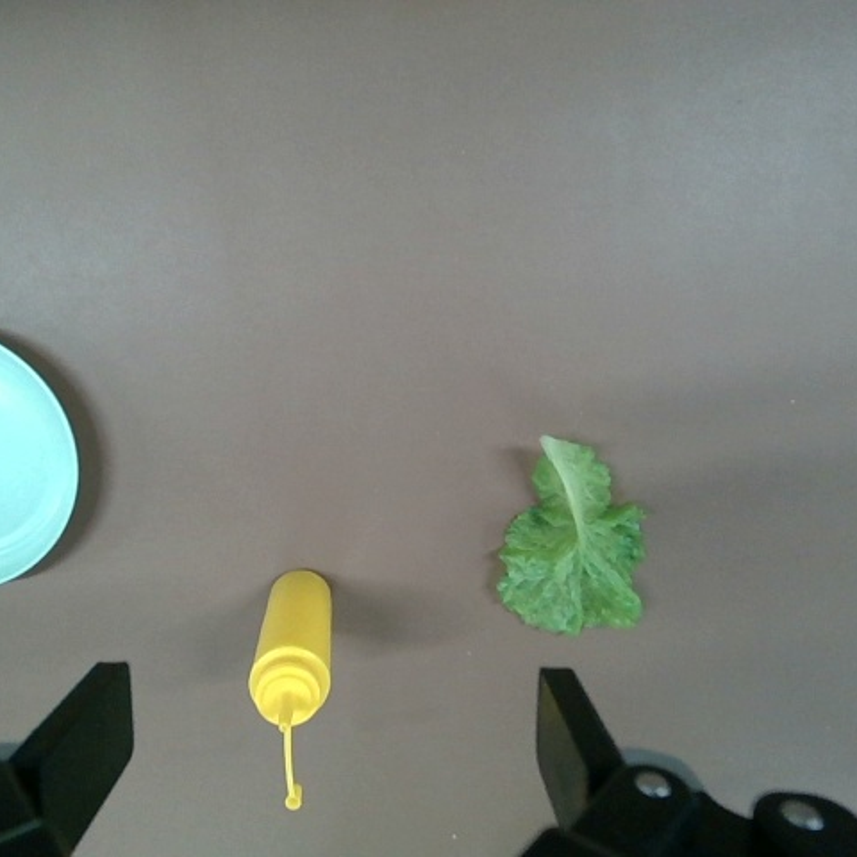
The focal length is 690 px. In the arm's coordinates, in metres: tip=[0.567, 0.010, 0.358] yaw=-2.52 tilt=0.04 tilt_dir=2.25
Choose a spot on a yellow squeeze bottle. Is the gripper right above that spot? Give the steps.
Yellow squeeze bottle: pixel (288, 682)
Going straight down, the gripper lands at: (366, 439)
Gap right in the picture ≈ -0.045 m
Gap up in the picture ≈ -0.116 m
Picture right, in the arm's axes = (cos(yaw), sin(yaw)) = (cos(-2.52), sin(-2.52)) = (-0.813, -0.582)
Picture up, in the arm's axes = (-sin(yaw), cos(yaw)) = (0.582, -0.813)
Move = gap right × picture right + gap up × picture up = -0.045 × (-0.813, -0.582) + (-0.116) × (0.582, -0.813) = (-0.031, 0.120) m
Goal = tip + move = (0.567, 0.010) + (-0.031, 0.120) = (0.536, 0.130) m
Distance to move = √((-0.031)² + 0.120²) = 0.124 m
Lined up (within 0.02 m)? 0.124 ≥ 0.02, so no
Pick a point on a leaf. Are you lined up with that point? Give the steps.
Leaf: pixel (570, 554)
Going straight down, the gripper lands at: (366, 439)
Gap right in the picture ≈ 0.150 m
Gap up in the picture ≈ -0.086 m
Picture right, in the arm's axes = (cos(yaw), sin(yaw)) = (cos(-2.52), sin(-2.52)) = (-0.813, -0.582)
Picture up, in the arm's axes = (-sin(yaw), cos(yaw)) = (0.582, -0.813)
Move = gap right × picture right + gap up × picture up = 0.150 × (-0.813, -0.582) + (-0.086) × (0.582, -0.813) = (-0.172, -0.017) m
Goal = tip + move = (0.567, 0.010) + (-0.172, -0.017) = (0.395, -0.007) m
Distance to move = √((-0.172)² + (-0.017)²) = 0.173 m
Lined up (within 0.02 m)? 0.173 ≥ 0.02, so no
